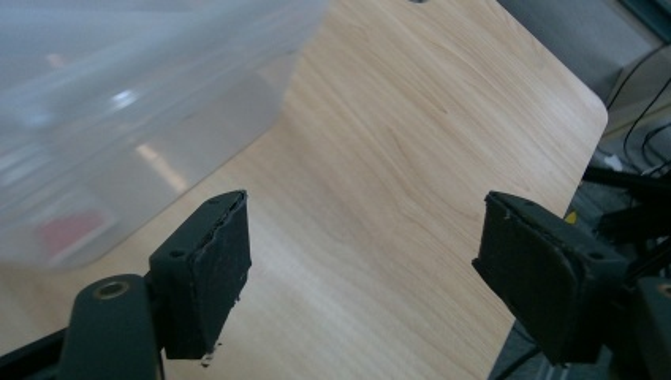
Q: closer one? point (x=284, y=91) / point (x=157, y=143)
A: point (x=157, y=143)
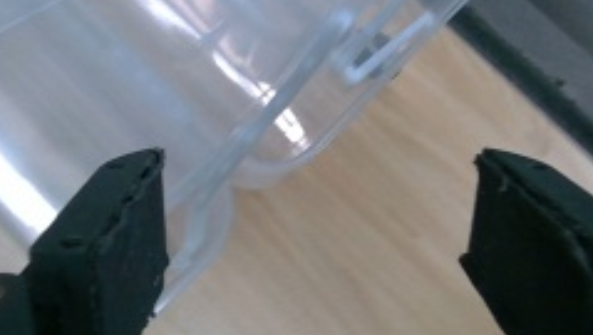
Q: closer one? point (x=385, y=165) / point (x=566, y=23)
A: point (x=385, y=165)
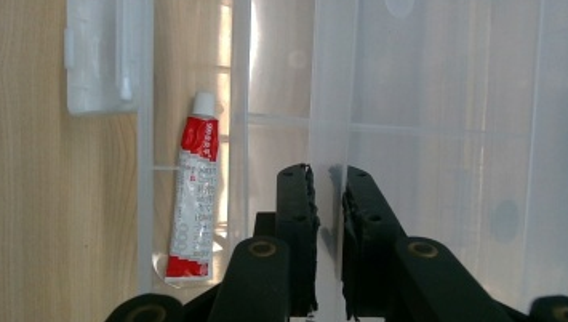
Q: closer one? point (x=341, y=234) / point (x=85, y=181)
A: point (x=341, y=234)
